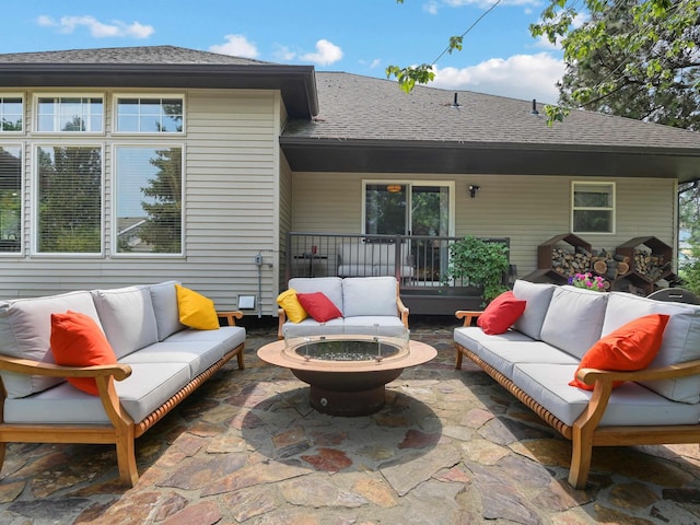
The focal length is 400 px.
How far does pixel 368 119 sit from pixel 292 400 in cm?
548

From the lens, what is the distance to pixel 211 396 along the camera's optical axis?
3.51m

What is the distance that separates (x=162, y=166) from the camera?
5.98 meters

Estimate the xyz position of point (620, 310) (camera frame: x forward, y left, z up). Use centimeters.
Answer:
(266, -182, -32)

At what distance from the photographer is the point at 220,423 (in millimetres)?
2930

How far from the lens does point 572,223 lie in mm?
8070

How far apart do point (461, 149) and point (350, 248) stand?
8.25 ft

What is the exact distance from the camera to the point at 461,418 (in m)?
3.05

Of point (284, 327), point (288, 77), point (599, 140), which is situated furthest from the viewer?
point (599, 140)

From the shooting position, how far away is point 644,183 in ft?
26.7

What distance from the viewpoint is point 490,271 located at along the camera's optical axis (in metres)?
6.16

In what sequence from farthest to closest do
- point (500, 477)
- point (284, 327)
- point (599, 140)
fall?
point (599, 140) → point (284, 327) → point (500, 477)

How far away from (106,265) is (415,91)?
7654 millimetres

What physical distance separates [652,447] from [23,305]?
4.00 meters

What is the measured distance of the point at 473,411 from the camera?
3.17m

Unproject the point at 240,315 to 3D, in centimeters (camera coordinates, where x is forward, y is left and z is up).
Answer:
(441, 122, -59)

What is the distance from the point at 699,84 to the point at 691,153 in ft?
6.77

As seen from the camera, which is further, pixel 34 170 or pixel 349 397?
pixel 34 170

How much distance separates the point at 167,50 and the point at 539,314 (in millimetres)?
7186

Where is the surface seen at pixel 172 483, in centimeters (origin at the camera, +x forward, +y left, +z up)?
(215, 96, -120)

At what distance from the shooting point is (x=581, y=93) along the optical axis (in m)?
5.14

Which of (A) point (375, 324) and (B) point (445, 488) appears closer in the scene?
(B) point (445, 488)

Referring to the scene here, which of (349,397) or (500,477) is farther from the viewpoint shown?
(349,397)
